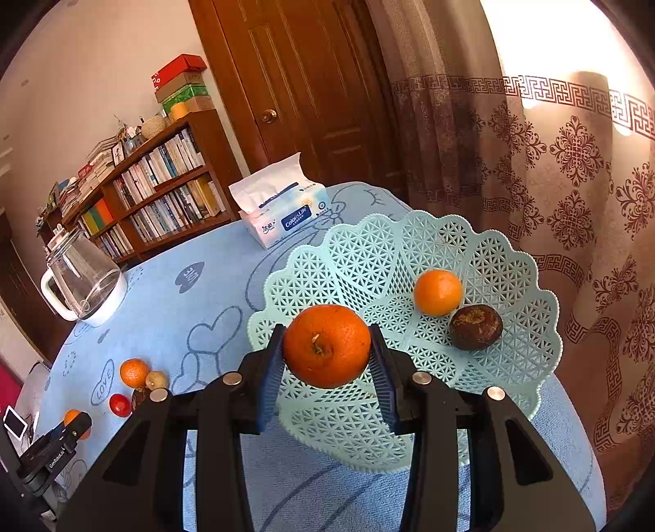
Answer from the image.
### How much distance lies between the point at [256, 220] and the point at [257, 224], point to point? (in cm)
0.8

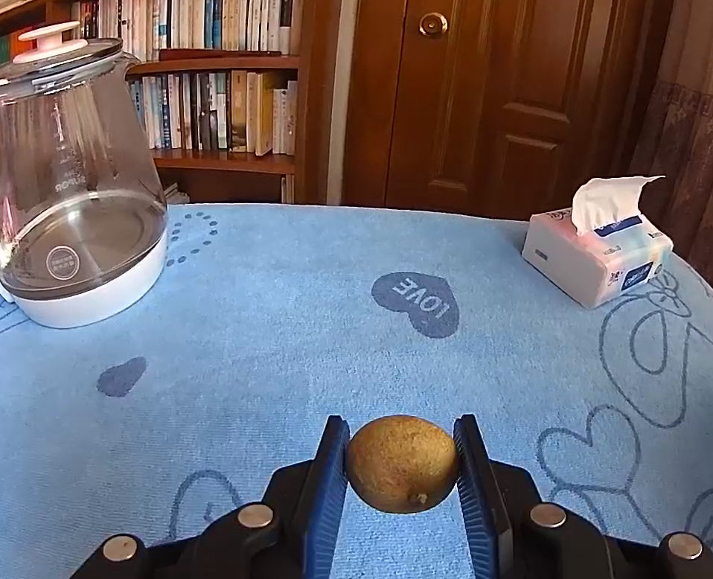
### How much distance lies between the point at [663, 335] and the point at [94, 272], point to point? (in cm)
43.3

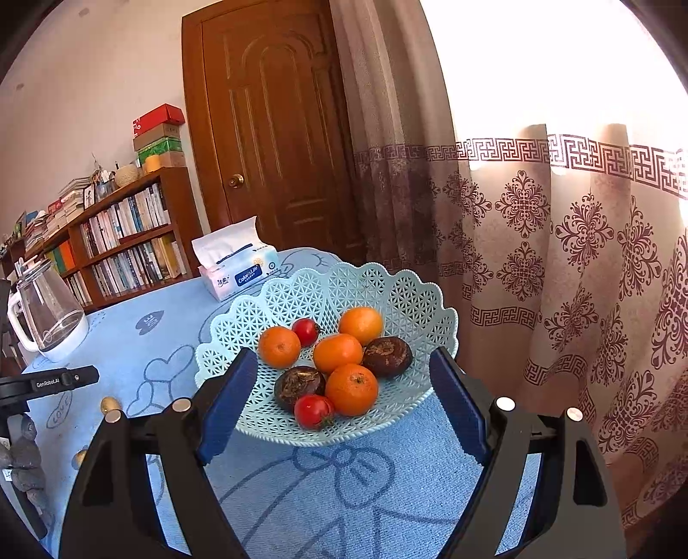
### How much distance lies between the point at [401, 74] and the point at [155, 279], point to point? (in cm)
141.7

